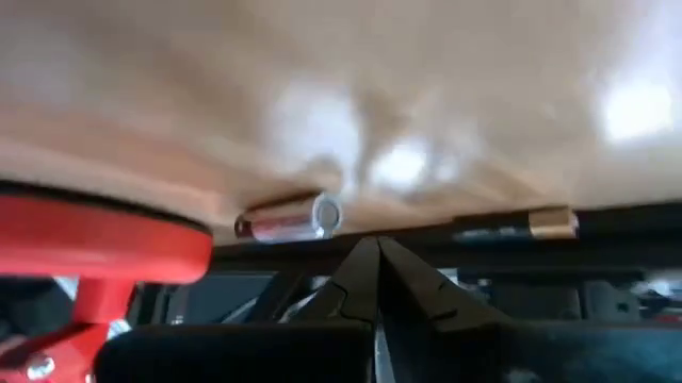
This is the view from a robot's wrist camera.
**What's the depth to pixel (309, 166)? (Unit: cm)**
Around 9.8 cm.

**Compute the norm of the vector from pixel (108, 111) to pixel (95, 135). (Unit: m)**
My estimate is 0.016 m.

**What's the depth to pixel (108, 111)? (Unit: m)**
Somewhere near 0.070 m.

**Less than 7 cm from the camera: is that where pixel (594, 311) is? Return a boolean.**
False

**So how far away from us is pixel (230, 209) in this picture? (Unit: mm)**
146 mm.

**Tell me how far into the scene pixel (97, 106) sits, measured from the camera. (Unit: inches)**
Depth: 2.7 in.

